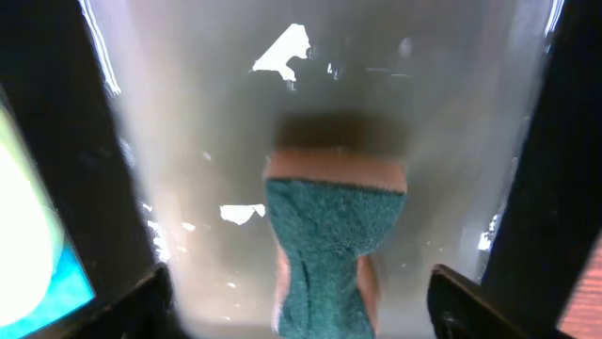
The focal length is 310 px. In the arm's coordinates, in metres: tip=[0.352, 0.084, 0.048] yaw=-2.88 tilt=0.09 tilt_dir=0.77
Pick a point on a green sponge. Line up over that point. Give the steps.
Green sponge: pixel (333, 217)
Where the gripper would land: (303, 226)
Offset right in the image ≈ 0.011 m
Offset up in the image ≈ 0.005 m
Image right, in the arm's axes = (cos(yaw), sin(yaw)) = (cos(-2.88), sin(-2.88)) = (-0.966, -0.259)
Image up, in the arm's axes = (-sin(yaw), cos(yaw)) = (0.259, -0.966)
Move = offset right × image right + offset up × image up = 0.011 × (-0.966, -0.259) + 0.005 × (0.259, -0.966) = (-0.009, -0.008) m
Goal = tip + move = (0.352, 0.084) + (-0.009, -0.008) = (0.343, 0.076) m
Length of the move = √((-0.009)² + (-0.008)²) = 0.012 m
Already lined up (within 0.02 m)? 0.012 < 0.02, so yes
